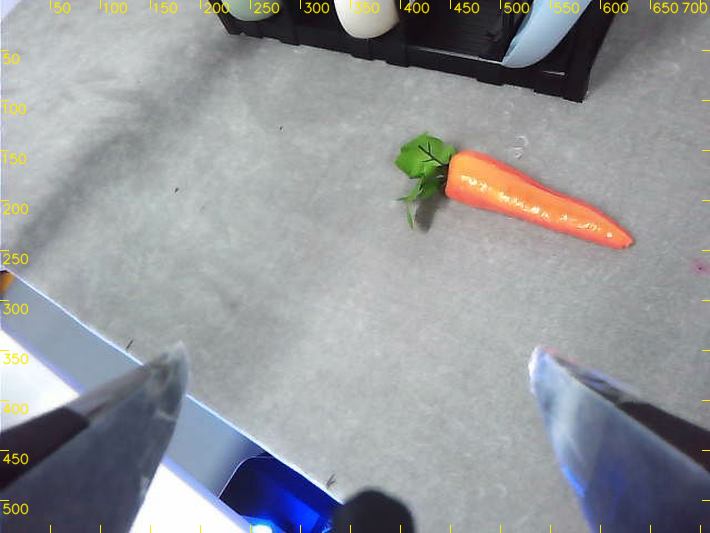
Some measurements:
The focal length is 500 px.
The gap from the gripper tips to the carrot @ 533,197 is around 271 millimeters.
